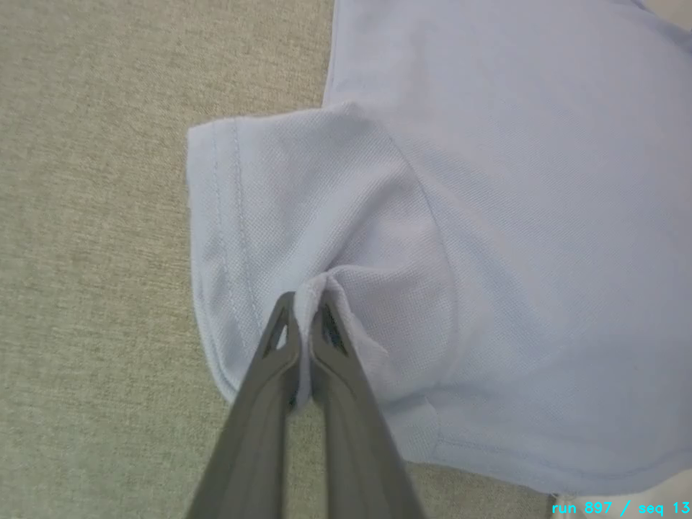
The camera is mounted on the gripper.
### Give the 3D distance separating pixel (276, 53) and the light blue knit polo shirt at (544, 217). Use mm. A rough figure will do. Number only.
141

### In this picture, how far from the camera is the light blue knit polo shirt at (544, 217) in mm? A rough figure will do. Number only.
166

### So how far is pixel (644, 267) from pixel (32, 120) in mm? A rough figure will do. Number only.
271

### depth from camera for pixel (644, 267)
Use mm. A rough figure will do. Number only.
177

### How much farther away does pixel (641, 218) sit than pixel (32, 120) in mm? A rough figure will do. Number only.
65

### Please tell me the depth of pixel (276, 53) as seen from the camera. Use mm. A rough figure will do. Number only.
154

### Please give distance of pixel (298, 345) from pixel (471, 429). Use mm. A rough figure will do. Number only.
98

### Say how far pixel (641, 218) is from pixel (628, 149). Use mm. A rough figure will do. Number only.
39

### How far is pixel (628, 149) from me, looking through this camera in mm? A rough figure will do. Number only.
193

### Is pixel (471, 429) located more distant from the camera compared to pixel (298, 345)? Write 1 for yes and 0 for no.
1

